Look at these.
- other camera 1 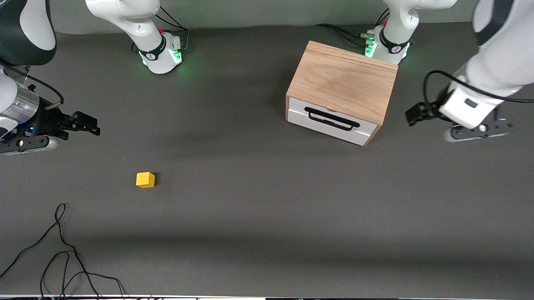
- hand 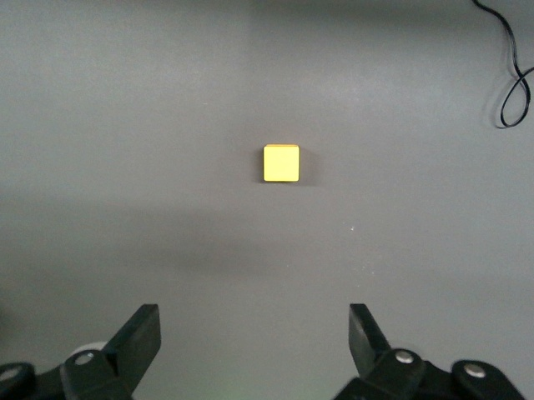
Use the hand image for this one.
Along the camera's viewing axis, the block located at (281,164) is 18.3 inches out.
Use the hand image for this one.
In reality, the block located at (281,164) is 2.1 inches wide.
